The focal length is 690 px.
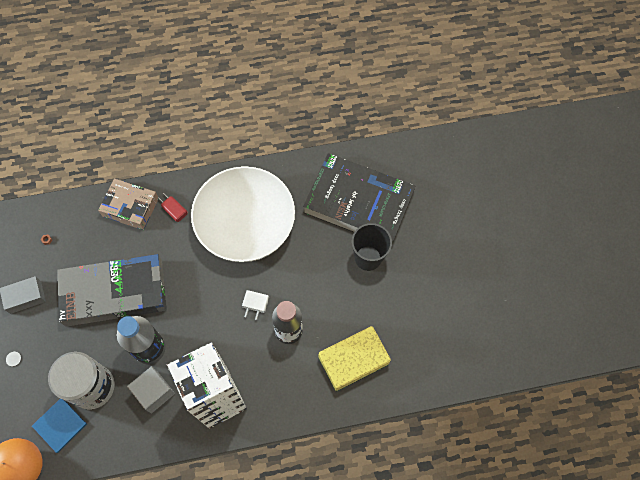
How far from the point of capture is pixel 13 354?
1170 millimetres

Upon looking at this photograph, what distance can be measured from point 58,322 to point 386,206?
610mm

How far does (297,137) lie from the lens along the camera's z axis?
7.781 ft

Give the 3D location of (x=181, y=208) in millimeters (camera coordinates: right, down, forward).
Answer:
(-252, -57, 1258)

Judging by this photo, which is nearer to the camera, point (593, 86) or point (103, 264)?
point (103, 264)

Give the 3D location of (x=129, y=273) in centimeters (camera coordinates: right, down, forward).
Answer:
(-32.9, 5.8, 119.1)

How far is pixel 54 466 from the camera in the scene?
43.57 inches

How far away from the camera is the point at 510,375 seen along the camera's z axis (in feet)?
3.83

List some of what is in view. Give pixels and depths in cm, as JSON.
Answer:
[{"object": "can", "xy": [81, 380], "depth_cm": 104.8}, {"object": "bottle", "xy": [140, 339], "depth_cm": 106.1}]

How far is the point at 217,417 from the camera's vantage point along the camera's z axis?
107.9 cm

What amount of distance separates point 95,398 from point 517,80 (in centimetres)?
192.4

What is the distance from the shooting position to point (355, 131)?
2.38 m

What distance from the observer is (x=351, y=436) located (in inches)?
79.08

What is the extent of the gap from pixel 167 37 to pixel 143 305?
5.296 feet

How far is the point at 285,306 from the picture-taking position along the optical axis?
1075mm

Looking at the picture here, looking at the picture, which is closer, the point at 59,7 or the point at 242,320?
the point at 242,320

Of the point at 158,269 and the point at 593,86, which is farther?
the point at 593,86

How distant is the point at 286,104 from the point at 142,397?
151.5 centimetres
